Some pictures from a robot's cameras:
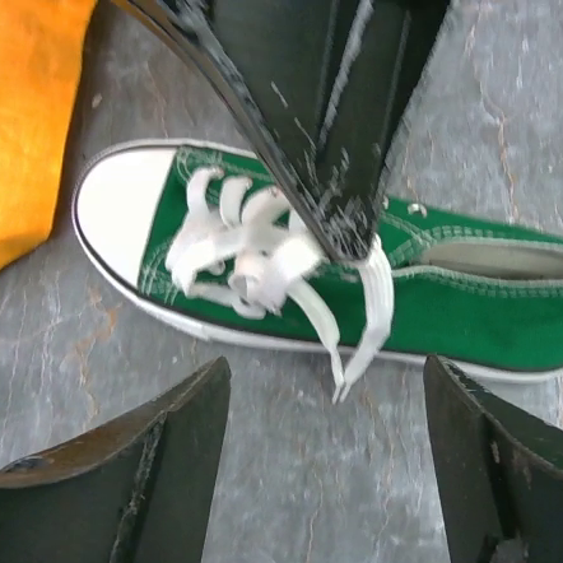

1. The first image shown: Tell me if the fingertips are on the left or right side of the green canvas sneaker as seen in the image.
right
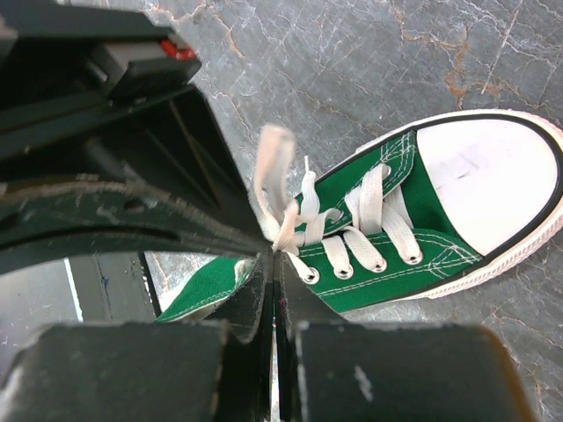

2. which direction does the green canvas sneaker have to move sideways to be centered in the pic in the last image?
left
